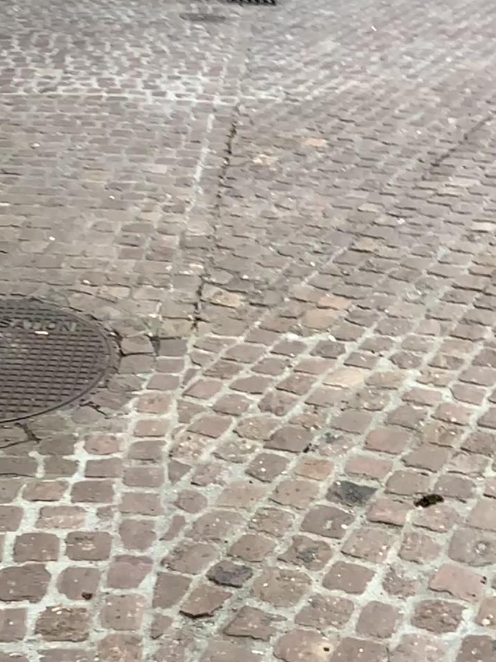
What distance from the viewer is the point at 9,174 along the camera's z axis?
4.51 meters

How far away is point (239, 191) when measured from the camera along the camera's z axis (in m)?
4.38

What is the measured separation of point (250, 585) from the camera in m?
2.32

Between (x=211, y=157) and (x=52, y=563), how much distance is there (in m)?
2.61

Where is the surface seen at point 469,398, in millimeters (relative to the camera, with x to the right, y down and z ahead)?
(552, 168, 2922)

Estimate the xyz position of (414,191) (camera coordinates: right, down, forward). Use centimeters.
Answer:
(62, -52, 432)

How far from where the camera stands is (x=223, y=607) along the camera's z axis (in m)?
2.27

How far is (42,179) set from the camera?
4467 millimetres

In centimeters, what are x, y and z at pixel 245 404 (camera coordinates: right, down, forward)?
(-1, 18, 296)

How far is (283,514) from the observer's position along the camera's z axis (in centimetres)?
254

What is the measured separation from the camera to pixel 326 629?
2.20m

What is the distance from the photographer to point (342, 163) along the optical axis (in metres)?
4.62

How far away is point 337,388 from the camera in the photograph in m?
3.02
